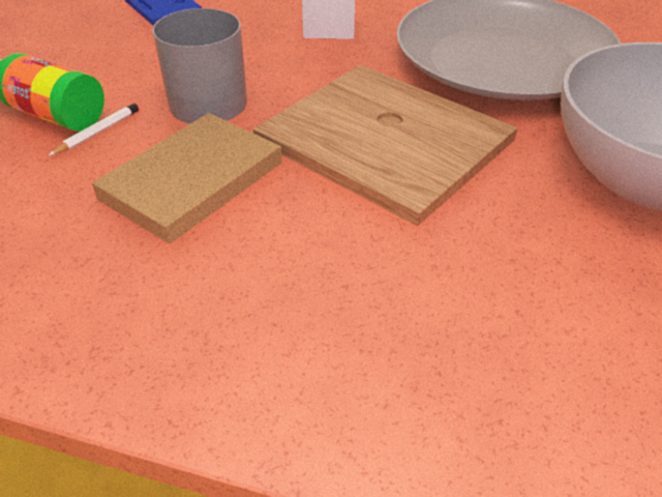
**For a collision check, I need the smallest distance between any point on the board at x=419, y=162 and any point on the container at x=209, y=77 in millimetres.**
about 45 mm

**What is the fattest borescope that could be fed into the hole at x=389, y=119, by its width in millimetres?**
about 26 mm

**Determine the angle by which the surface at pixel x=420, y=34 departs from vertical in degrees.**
about 62 deg

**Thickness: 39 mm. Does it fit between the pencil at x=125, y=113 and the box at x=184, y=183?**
yes

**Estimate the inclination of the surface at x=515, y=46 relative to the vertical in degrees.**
about 90 deg

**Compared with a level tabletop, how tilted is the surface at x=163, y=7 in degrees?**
about 0 deg

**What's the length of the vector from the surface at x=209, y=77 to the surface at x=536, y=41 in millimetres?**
about 402 mm

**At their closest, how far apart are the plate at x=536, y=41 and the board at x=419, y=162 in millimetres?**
about 14 mm

